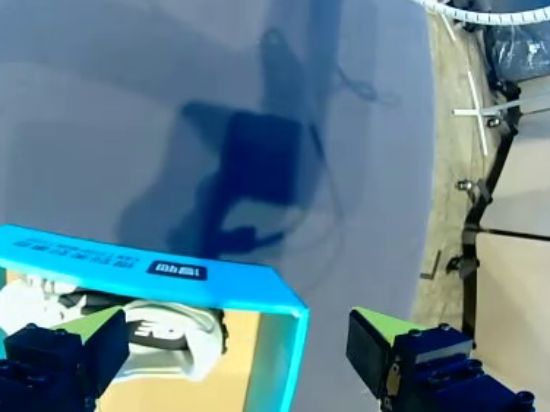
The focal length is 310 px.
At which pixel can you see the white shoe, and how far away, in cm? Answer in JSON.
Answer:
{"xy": [168, 333], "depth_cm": 30.6}

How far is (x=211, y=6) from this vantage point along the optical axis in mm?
348

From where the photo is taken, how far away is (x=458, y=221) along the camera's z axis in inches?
54.80

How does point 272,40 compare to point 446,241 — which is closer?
point 272,40

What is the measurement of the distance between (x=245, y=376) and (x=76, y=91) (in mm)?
437

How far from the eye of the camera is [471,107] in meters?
1.40

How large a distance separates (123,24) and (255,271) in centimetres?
36.2

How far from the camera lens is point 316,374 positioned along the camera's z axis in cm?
40.0

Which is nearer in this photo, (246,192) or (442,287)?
(246,192)

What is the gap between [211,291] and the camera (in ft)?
0.79

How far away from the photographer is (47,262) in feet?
0.70

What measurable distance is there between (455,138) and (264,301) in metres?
1.53

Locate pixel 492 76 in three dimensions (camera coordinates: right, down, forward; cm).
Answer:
(137.3, -76.8, 144.0)

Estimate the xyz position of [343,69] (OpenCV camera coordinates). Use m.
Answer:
(0.098, -0.186, 0.390)

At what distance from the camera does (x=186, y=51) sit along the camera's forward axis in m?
0.34

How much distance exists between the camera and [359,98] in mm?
397

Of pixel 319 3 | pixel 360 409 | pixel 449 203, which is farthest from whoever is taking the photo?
pixel 449 203

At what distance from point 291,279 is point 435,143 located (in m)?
0.30
